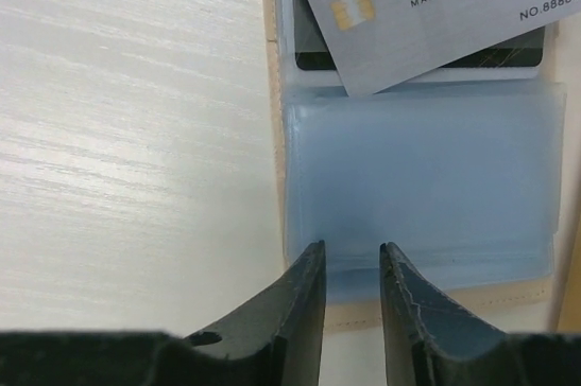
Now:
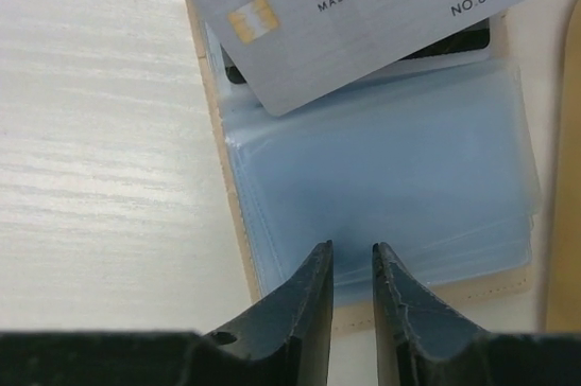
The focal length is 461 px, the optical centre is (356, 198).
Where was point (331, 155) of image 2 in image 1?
[384, 151]
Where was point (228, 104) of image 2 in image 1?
[291, 89]
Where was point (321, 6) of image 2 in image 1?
[413, 3]
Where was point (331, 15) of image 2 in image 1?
[420, 11]
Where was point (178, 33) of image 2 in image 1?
[251, 14]
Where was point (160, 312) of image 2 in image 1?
[194, 289]
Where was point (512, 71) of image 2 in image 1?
[557, 91]
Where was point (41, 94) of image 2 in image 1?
[108, 58]
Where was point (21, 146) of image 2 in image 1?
[80, 108]
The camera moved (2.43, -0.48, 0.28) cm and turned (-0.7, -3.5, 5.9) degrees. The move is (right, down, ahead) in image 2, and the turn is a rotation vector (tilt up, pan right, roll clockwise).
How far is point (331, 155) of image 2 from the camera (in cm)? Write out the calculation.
Same point in image 1: (384, 151)
Lens distortion: small
With the camera's turn undone = (384, 151) rotated by (0.7, 3.5, -5.9) degrees = (407, 141)
Disparity in x = 407 − 331 = 76 px
Pixels from centre = 407 − 356 = 51 px
Depth = (focal length × move right − pixels from centre × move ahead) ÷ disparity = (461 × 2.43 − 51 × 0.28) ÷ 76 = (1120.23 − 14.28) ÷ 76 = 1105.95 ÷ 76 = 14.6 cm
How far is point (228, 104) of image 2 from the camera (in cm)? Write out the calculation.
Same point in image 1: (291, 89)
Lens distortion: small
With the camera's turn undone = (291, 89) rotated by (0.7, 3.5, -5.9) degrees = (308, 90)
Disparity in x = 308 − 228 = 80 px
Pixels from centre = 308 − 356 = -48 px
Depth = (focal length × move right − pixels from centre × move ahead) ÷ disparity = (461 × 2.43 − (-48) × 0.28) ÷ 80 = (1120.23 − (-13.44)) ÷ 80 = 1133.67 ÷ 80 = 14.2 cm
